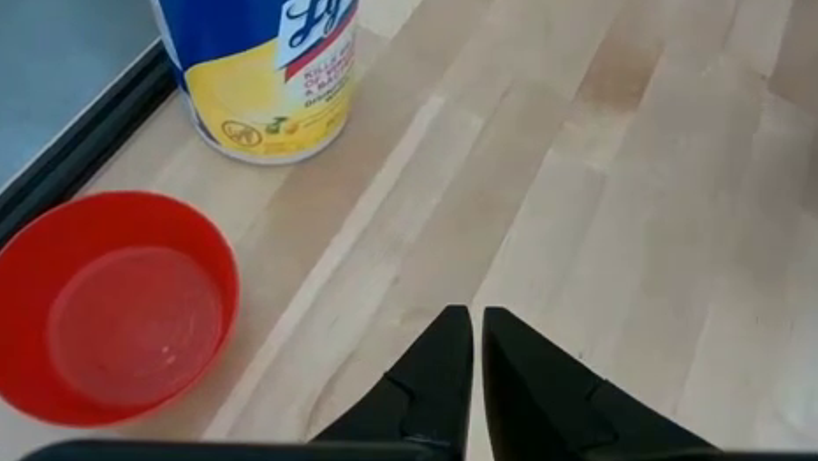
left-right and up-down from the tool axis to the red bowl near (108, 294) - Left by 18.6 cm, then down by 8.6 cm.
